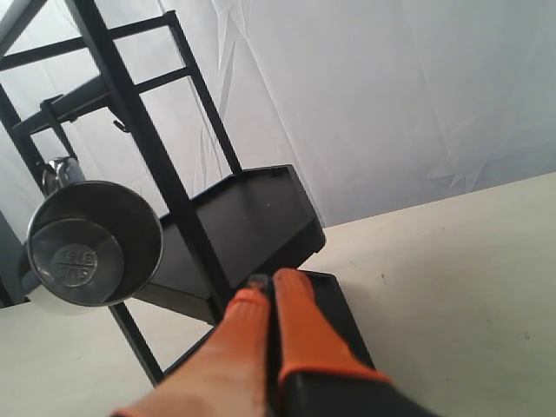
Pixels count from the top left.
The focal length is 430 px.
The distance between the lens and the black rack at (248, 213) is sixteen inches.
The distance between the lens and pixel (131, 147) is thirty-four inches.
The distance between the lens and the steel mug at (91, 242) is thirteen inches.
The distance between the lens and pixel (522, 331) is fifteen inches.
